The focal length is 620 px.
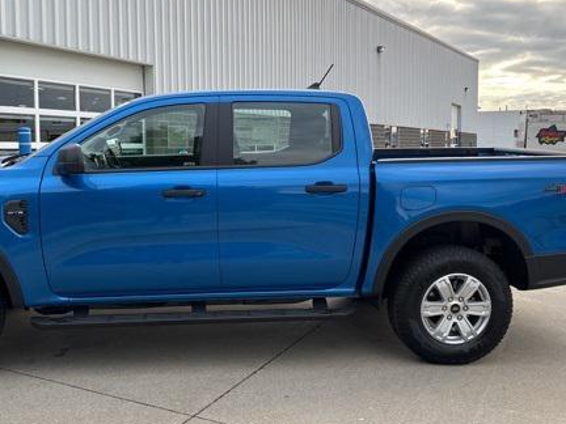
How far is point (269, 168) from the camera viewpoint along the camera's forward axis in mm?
4264

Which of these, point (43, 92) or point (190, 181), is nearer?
point (190, 181)

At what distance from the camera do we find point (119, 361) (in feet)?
14.6

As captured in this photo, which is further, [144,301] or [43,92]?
[43,92]

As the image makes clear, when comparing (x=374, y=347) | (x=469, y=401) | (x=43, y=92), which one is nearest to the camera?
(x=469, y=401)

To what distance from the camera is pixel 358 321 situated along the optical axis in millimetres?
5656

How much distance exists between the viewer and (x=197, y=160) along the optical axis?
4240 mm

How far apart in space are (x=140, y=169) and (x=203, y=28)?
10898 millimetres

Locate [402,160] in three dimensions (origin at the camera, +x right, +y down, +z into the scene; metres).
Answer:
(0.83, -0.36, 4.41)

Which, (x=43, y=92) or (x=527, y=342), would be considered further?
(x=43, y=92)

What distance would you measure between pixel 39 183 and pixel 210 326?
2.07 m

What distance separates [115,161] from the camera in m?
4.23

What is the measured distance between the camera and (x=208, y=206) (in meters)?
4.11

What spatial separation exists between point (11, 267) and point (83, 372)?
2.93 ft

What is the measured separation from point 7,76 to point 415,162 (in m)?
8.07

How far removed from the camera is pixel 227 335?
5078 mm

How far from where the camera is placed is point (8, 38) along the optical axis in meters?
9.66

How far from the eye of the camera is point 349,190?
4.28m

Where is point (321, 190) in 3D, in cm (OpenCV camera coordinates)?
(26, -15, 424)

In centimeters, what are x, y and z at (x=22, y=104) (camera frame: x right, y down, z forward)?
(-450, -187, 1033)

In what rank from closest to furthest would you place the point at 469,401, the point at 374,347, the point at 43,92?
the point at 469,401
the point at 374,347
the point at 43,92

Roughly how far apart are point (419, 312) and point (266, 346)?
122cm

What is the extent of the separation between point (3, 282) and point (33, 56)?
24.4ft
